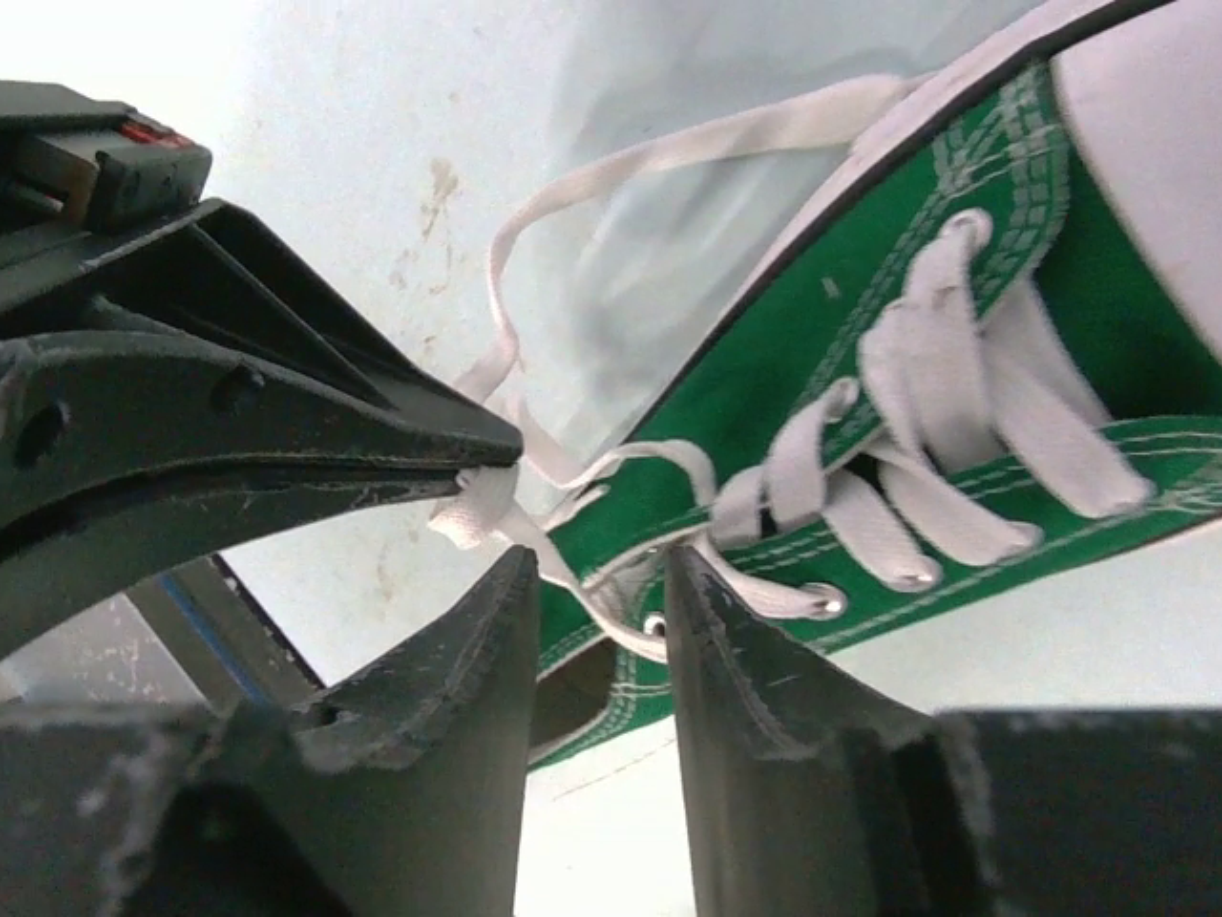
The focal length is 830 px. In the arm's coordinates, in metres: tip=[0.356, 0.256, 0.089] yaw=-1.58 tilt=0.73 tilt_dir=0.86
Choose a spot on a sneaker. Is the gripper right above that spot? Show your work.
Sneaker: pixel (1053, 352)
Spot straight below the gripper: (672, 500)
Offset right in the image ≈ 0.062 m
Offset up in the image ≈ 0.040 m
Image right, in the arm's axes = (cos(yaw), sin(yaw)) = (cos(-1.58), sin(-1.58)) = (-0.009, -1.000)
Image up, in the arm's axes = (-sin(yaw), cos(yaw)) = (1.000, -0.009)
Move = offset right · image right + offset up · image up = 0.062 · (-0.009, -1.000) + 0.040 · (1.000, -0.009) = (0.039, -0.062) m
Target = tip + move = (0.356, 0.256) + (0.039, -0.062) = (0.395, 0.194) m
Distance to move = √(0.039² + (-0.062)²) = 0.073 m
Lined up (within 0.02 m)? 0.073 ≥ 0.02, so no
